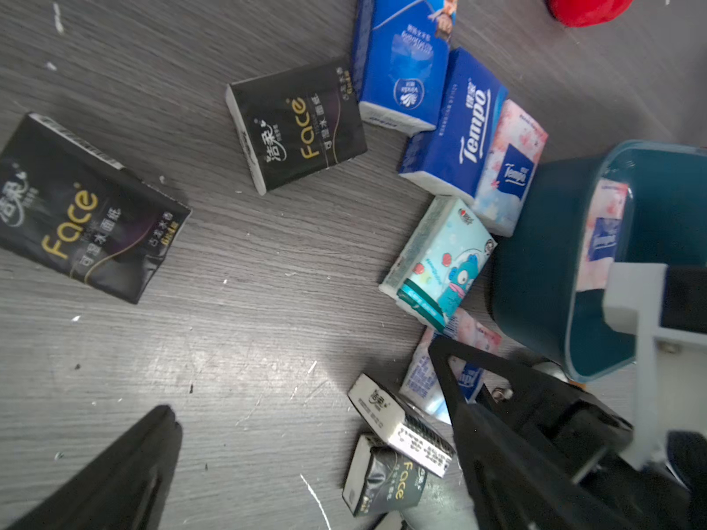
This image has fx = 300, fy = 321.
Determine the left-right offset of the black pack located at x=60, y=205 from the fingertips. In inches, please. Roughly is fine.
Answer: 4 to the left
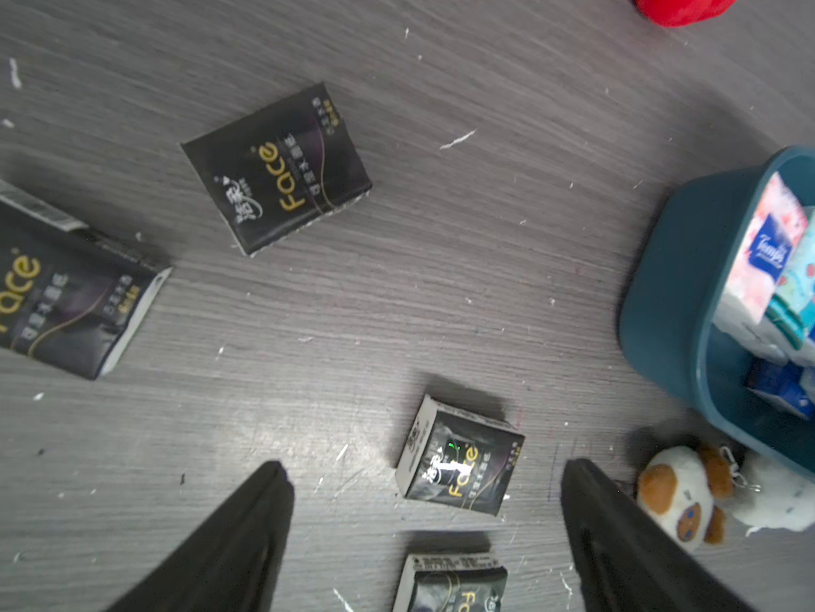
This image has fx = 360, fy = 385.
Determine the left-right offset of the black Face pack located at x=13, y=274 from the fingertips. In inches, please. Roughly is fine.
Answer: 6 to the left
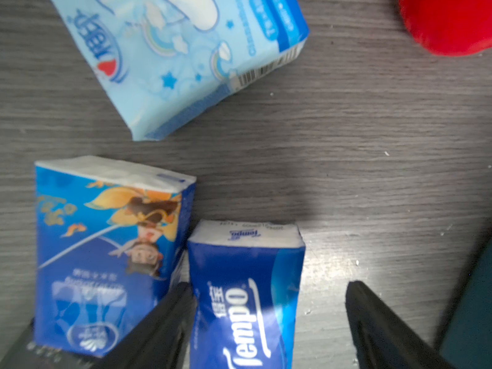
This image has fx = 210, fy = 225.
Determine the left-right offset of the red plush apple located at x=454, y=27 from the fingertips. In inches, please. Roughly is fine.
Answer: 3 to the right
